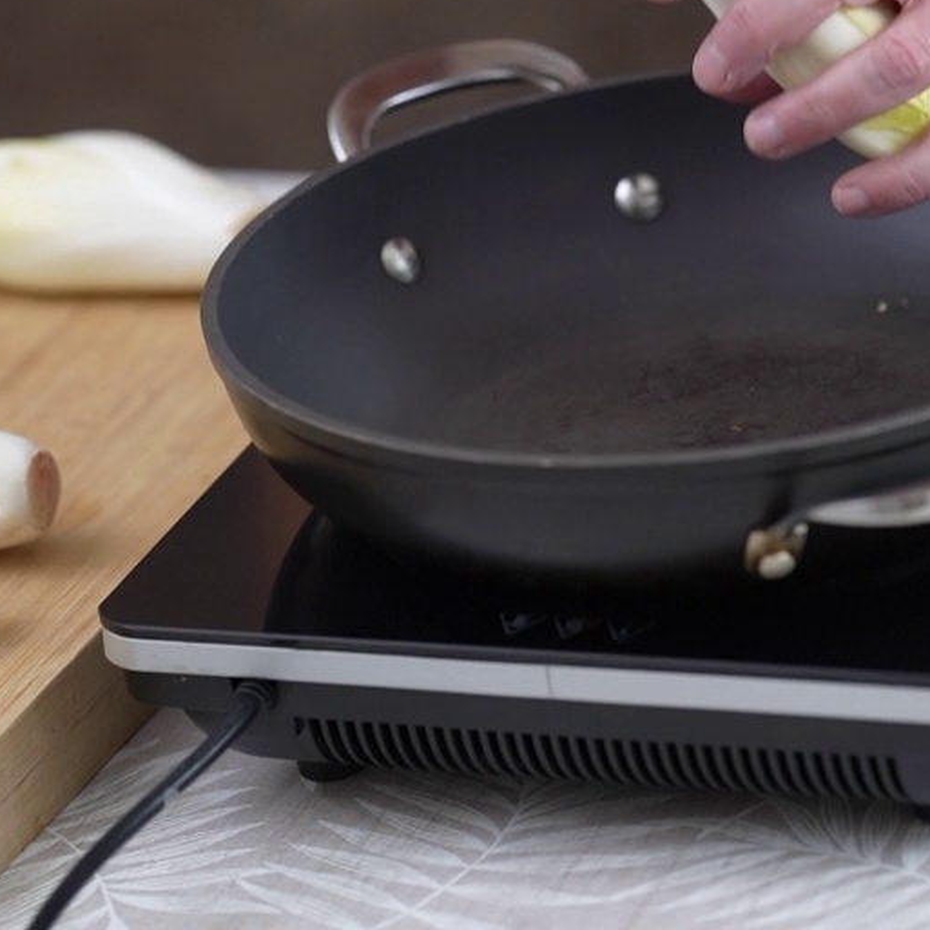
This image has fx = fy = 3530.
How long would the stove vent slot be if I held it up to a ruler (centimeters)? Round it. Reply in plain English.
I'd guess 17 cm.
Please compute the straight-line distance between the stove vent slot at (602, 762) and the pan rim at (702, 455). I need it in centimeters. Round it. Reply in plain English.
It comes to 12 cm.
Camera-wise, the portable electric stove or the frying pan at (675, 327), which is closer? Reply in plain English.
It's the portable electric stove.
